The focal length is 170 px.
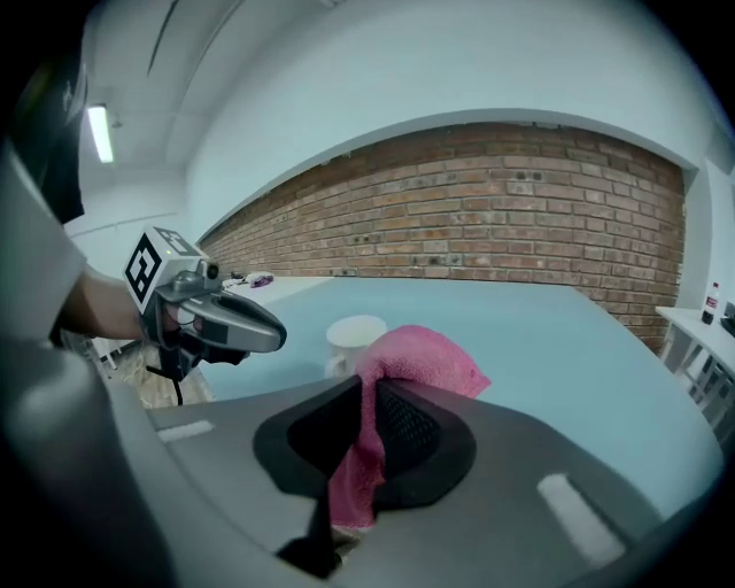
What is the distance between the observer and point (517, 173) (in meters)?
0.478

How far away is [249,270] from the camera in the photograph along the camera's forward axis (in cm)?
157.9

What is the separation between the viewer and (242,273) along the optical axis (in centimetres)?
168.6

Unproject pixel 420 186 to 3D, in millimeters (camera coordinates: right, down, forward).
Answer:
(210, -463, 674)

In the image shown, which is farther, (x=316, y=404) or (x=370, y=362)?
(x=370, y=362)

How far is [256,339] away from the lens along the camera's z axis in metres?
0.138

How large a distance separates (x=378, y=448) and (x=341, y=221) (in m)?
0.970

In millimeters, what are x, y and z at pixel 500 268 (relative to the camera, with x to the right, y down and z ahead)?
(530, -104, 626)

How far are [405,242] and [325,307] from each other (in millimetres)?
471

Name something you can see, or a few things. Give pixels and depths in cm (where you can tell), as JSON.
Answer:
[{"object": "white mug", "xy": [356, 339]}, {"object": "pink cloth", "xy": [412, 358], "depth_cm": 9.9}]

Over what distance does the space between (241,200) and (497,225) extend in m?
1.722

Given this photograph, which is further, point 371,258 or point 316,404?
point 371,258

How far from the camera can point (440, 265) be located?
744 millimetres

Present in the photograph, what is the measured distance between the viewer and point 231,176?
3.645 ft

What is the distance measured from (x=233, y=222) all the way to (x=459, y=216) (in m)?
2.091

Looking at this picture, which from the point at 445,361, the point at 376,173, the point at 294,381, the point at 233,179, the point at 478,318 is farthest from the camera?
the point at 233,179

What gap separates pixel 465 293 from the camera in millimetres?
563

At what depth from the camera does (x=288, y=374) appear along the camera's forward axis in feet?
0.910
